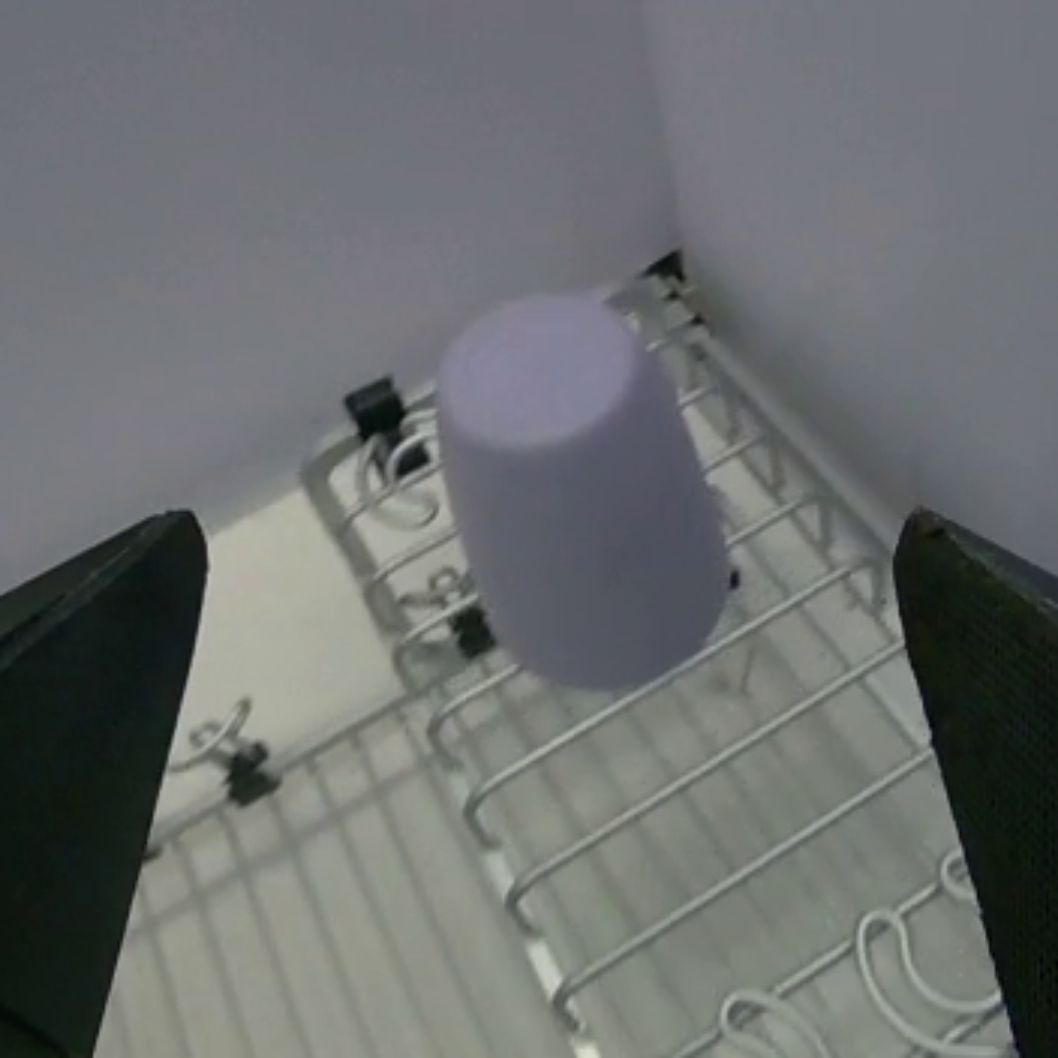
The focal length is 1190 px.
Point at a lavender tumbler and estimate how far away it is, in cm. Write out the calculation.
Pixel: (581, 491)
Edge pixels: (460, 536), (694, 451)
Apparent span = sqrt((694 - 460)**2 + (536 - 451)**2) = 249 px
True span ~ 6.6 cm
Depth = focal length * true span / apparent span = 1190 * 6.6 / 249 = 31.5 cm
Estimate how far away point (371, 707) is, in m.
0.63
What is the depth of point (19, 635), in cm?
10.0
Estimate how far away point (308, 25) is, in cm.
59.6
